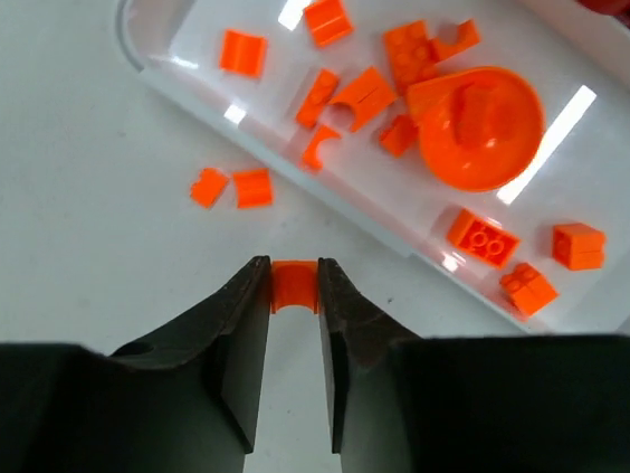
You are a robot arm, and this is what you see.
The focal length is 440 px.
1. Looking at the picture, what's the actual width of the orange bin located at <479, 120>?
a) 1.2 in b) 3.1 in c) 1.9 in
c
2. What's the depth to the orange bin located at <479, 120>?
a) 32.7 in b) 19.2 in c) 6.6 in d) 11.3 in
c
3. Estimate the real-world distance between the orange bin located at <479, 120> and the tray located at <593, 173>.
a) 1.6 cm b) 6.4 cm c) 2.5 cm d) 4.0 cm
b
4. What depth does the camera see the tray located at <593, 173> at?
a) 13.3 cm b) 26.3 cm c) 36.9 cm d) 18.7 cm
d
